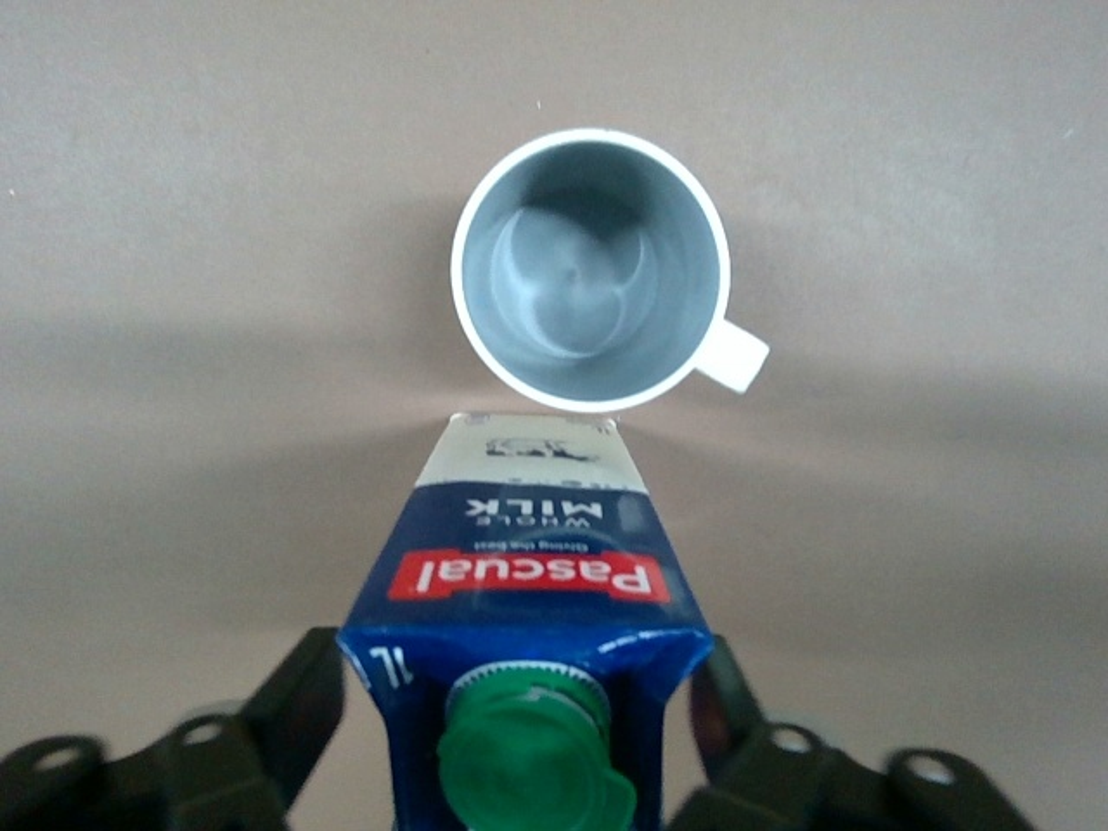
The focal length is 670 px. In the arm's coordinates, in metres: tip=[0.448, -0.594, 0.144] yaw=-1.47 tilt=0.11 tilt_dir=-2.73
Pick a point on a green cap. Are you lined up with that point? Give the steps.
Green cap: pixel (525, 766)
Where the gripper would land: (517, 676)
Offset right in the image: about 0.003 m
Offset up in the image: about 0.013 m (measured parallel to the ground, though from here the point appears below the landing spot)
Image right, in the arm's axes = (cos(yaw), sin(yaw)) = (cos(-1.47), sin(-1.47)) = (0.101, -0.995)
Image up, in the arm's axes = (-sin(yaw), cos(yaw)) = (0.995, 0.101)
Move = offset right * image right + offset up * image up = 0.003 * (0.101, -0.995) + 0.013 * (0.995, 0.101) = (0.013, -0.002) m
Target = tip + move = (0.448, -0.594) + (0.013, -0.002) = (0.461, -0.596) m
Length of the move = sqrt(0.013^2 + (-0.002)^2) = 0.013 m
Lined up (within 0.02 m)? 0.013 < 0.02, so yes
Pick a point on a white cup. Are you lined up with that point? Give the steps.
White cup: pixel (591, 260)
Where the gripper would land: (517, 676)
Offset right in the image: about 0.031 m
Offset up in the image: about 0.104 m
Image right, in the arm's axes = (cos(yaw), sin(yaw)) = (cos(-1.47), sin(-1.47)) = (0.101, -0.995)
Image up, in the arm's axes = (-sin(yaw), cos(yaw)) = (0.995, 0.101)
Move = offset right * image right + offset up * image up = 0.031 * (0.101, -0.995) + 0.104 * (0.995, 0.101) = (0.107, -0.020) m
Target = tip + move = (0.448, -0.594) + (0.107, -0.020) = (0.555, -0.614) m
Length of the move = sqrt(0.107^2 + (-0.020)^2) = 0.109 m
Lined up (within 0.02 m)? 0.109 >= 0.02, so no
